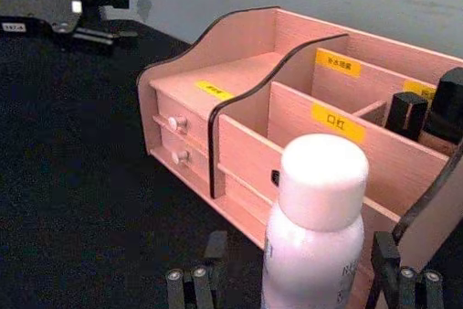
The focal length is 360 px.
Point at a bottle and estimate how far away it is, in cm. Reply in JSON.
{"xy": [315, 222], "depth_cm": 14.1}
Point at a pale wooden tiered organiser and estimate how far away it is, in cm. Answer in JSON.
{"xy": [262, 46], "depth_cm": 44.3}
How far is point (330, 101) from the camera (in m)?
0.352
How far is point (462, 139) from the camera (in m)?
0.221
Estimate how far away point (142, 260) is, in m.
0.268
